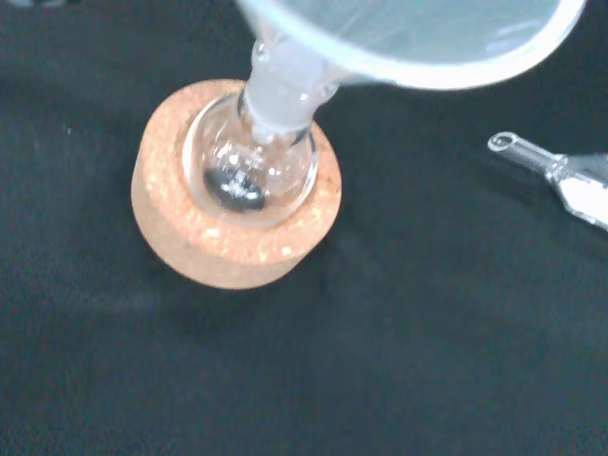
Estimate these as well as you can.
<question>Find the depth of the small round-bottom flask at pixel (252, 170). Report lengths in m. Reply in plain English.</question>
<answer>From the viewpoint of this photo, the small round-bottom flask at pixel (252, 170) is 0.205 m away.</answer>
<question>distance camera the point at (361, 314)
Report lengths in m. Reply in plain English.</question>
<answer>Along the camera's viewing axis, the point at (361, 314) is 0.249 m out.</answer>
<question>Depth check: is the point at (339, 218) in front of the point at (173, 226) from the camera's point of view? True or false?</question>
<answer>False.</answer>
<question>How much extra distance from the camera does the point at (548, 263) have compared with the point at (141, 365), in m? Reply in plain English.</question>
<answer>The camera's distance to the point at (548, 263) is greater than its distance to the point at (141, 365) by 0.099 m.</answer>
<question>Quick one: depth of the point at (185, 111), in m? Reply in plain English.</question>
<answer>The point at (185, 111) lies at roughly 0.219 m from the camera.</answer>
<question>i need the depth for the point at (540, 69)
Report lengths in m. Reply in plain English.</question>
<answer>In camera coordinates, the point at (540, 69) has a depth of 0.371 m.</answer>
